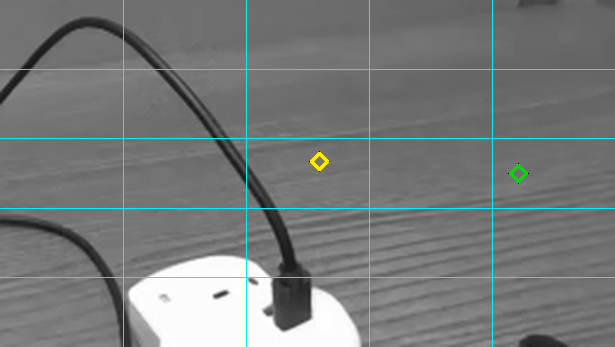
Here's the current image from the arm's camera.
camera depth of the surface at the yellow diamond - 498 mm.
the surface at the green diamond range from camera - 499 mm.
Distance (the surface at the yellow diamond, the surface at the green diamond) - 115 mm.
